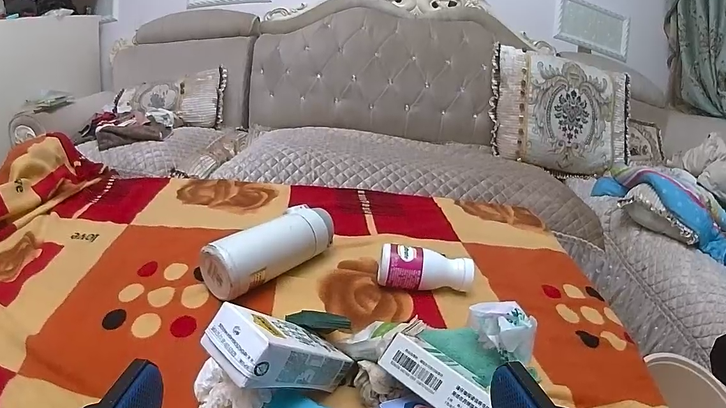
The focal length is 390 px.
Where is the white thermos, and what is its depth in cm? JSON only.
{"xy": [261, 254], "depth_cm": 41.5}
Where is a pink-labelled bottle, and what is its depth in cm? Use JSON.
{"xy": [421, 264], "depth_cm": 42.9}
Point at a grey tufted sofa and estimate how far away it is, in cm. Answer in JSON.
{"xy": [377, 97], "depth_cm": 161.0}
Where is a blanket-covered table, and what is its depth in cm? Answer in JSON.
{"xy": [65, 326], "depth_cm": 35.3}
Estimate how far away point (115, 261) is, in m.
0.48
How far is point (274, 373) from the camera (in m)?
0.24
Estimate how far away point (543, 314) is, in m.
0.41
